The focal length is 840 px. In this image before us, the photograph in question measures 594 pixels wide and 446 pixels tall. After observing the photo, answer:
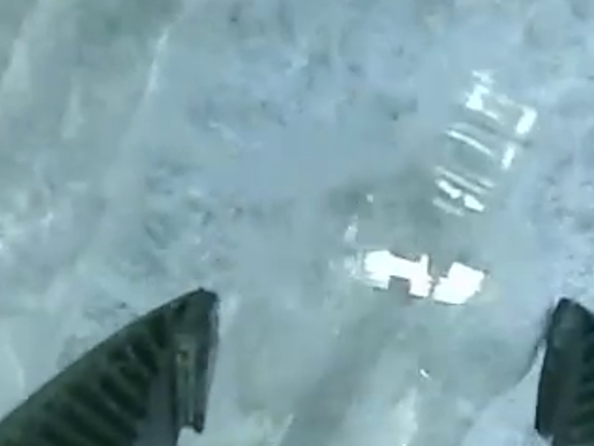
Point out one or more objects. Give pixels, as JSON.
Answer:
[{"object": "small clear bottle", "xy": [428, 272]}]

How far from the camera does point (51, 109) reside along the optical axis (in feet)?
0.427

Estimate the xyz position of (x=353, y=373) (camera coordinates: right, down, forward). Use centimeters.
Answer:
(1.0, 2.7, 15.4)

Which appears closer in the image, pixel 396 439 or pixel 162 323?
pixel 162 323

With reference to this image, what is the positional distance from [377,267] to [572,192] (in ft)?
0.111

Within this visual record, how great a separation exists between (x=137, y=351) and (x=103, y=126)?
3.8 centimetres

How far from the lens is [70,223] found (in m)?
0.140

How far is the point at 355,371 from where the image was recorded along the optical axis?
154 mm

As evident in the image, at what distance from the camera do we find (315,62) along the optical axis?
0.126 metres

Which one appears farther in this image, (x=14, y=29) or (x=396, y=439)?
(x=396, y=439)

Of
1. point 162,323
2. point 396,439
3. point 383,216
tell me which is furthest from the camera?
point 396,439

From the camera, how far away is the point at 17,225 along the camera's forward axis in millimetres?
140

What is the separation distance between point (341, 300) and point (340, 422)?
0.088ft

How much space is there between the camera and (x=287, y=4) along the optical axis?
122 mm

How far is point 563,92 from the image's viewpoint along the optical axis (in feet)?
0.419

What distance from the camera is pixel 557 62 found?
0.412ft

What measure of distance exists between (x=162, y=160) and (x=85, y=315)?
3.3cm

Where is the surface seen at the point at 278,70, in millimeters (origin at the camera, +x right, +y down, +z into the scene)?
(-3, -23, 127)
